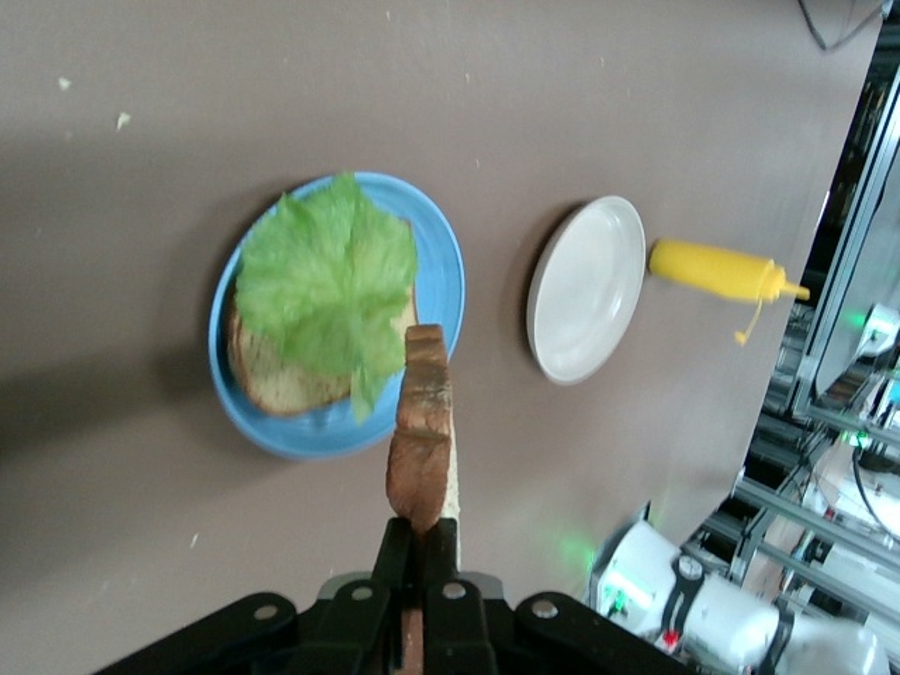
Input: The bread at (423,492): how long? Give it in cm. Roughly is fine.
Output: About 6 cm
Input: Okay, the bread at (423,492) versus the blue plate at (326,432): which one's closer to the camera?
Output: The bread
